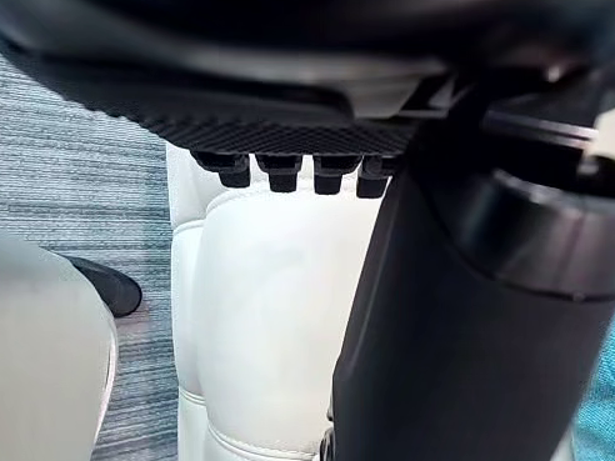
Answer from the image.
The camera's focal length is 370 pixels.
Pixel (144, 183) closer than 44 cm to the lens? Format: JSON Answer: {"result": false}
Quick sanity check: pixel (309, 275) more than 10 cm out from the camera? Format: JSON Answer: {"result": true}
Which is nearer in depth, pixel (263, 219) or pixel (345, 344)? Format: JSON Answer: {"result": "pixel (345, 344)"}
Let me know the depth of pixel (75, 246). Use centimeters. Format: JSON Answer: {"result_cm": 52}
Find the distance between pixel (474, 5) and the camera. Use centimeters. Format: JSON Answer: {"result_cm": 4}
